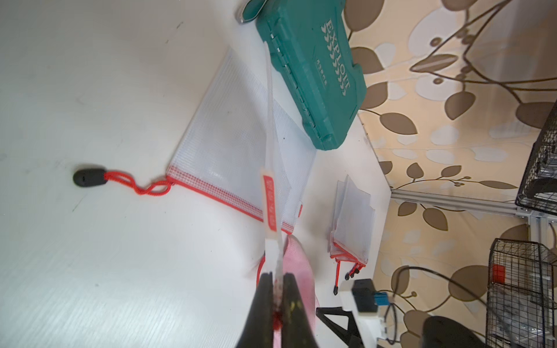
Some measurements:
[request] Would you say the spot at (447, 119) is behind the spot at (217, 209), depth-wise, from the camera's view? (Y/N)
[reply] Y.
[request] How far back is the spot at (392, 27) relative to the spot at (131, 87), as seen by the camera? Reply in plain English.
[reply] With the spot at (131, 87) set to zero depth, the spot at (392, 27) sits at 185 millimeters.
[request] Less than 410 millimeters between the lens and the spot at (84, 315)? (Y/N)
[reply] Y.
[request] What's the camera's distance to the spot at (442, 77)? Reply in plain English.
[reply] The z-distance from the camera to the spot at (442, 77) is 407 millimeters.
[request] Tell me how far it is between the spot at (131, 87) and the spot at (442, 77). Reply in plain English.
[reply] The straight-line distance between the spot at (131, 87) and the spot at (442, 77) is 545 millimeters.
